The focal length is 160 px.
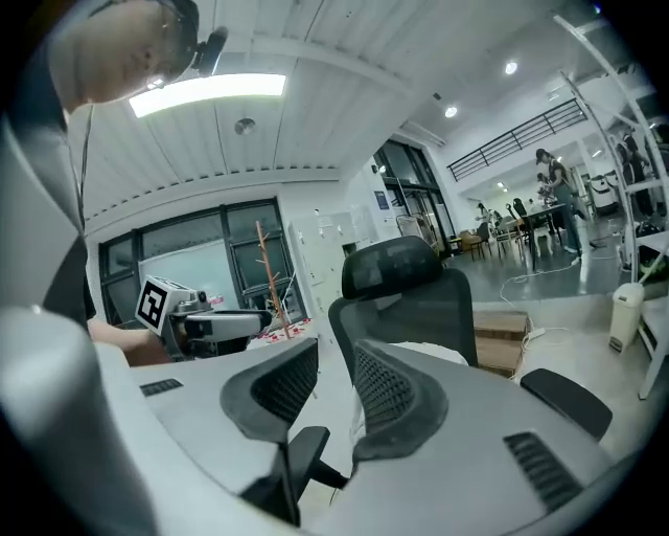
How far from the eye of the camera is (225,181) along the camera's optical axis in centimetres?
203.7

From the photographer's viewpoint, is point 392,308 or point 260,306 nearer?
point 392,308

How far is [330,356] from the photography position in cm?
193.9

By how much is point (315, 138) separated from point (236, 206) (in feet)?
5.739

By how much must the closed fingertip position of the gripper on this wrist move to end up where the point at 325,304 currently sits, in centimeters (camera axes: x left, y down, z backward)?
(11.1, 51.1, -196.8)

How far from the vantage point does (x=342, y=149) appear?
236.5 centimetres

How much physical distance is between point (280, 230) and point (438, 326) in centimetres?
271.4

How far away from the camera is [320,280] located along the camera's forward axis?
82.07 inches

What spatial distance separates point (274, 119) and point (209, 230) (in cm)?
198.7

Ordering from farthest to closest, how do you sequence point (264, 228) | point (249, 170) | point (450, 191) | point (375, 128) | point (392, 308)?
point (450, 191), point (264, 228), point (249, 170), point (375, 128), point (392, 308)

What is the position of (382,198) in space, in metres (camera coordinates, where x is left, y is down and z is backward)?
(-1.091, -1.456, -3.397)

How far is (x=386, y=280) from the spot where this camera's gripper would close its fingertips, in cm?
50.8

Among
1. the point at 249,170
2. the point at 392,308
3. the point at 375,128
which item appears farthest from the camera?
the point at 249,170

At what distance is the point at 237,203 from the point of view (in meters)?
2.481

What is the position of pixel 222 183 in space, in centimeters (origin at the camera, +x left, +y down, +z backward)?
(175.0, -122.0, -201.5)

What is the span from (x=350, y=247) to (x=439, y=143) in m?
7.086

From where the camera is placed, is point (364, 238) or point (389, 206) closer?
point (364, 238)

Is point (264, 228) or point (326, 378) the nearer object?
point (326, 378)

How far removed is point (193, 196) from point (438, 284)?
302.5 centimetres

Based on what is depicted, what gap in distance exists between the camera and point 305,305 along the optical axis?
2.563 m

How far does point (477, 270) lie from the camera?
8.273 ft

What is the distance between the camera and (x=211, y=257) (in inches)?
86.88

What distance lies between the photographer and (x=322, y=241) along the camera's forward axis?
2171 millimetres

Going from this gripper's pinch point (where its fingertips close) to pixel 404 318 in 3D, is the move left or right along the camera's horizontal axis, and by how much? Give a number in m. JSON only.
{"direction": "right", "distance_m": 0.262}

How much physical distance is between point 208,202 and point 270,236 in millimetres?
1203

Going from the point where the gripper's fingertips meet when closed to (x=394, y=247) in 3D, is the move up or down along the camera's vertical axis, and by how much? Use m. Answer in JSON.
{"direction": "up", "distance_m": 0.107}

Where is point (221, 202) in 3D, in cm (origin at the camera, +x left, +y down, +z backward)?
(192.4, -100.9, -226.0)
